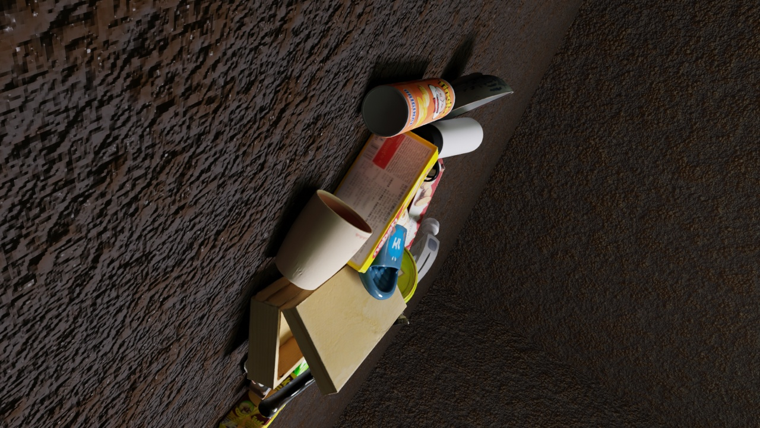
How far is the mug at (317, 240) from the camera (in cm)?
68.0
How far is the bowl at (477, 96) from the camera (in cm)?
98.5
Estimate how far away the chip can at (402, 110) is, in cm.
73.9
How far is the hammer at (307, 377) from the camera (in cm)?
96.3
